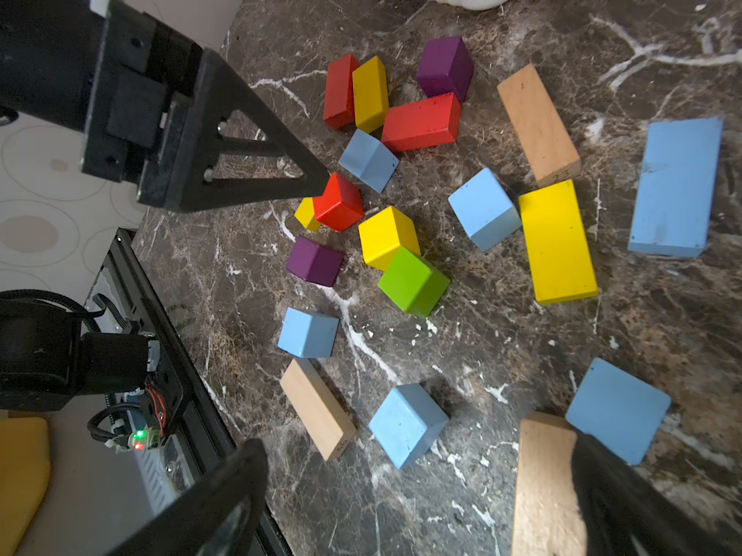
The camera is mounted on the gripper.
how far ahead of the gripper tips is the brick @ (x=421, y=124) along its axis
19.6 cm
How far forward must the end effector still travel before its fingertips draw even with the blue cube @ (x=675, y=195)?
8.7 cm
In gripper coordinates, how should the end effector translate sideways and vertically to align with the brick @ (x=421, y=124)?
Right: 0.1 cm and up: 7.8 cm
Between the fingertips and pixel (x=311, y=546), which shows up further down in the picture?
Pixel (x=311, y=546)
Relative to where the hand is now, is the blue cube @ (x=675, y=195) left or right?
Right
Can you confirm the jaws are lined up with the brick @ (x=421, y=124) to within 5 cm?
No
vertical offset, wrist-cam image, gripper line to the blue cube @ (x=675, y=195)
Up: 5.3 cm
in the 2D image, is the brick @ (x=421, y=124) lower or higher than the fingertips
Higher
